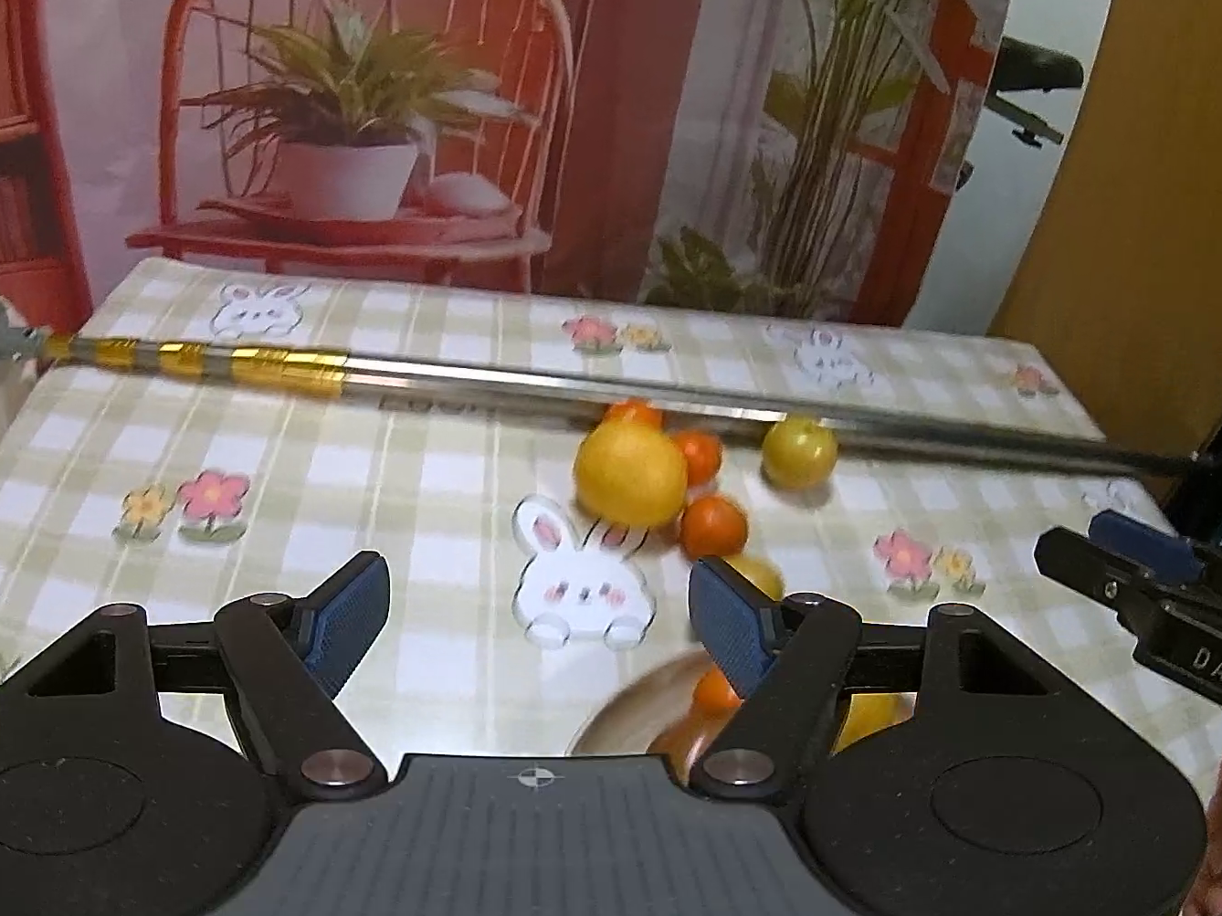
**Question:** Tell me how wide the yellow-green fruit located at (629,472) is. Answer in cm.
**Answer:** 6.0 cm

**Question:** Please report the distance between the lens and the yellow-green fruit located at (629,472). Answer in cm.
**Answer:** Maybe 34.8 cm.

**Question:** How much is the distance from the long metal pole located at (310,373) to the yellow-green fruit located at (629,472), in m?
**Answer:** roughly 0.210 m

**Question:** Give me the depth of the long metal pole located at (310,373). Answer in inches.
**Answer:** That's 16.4 in.

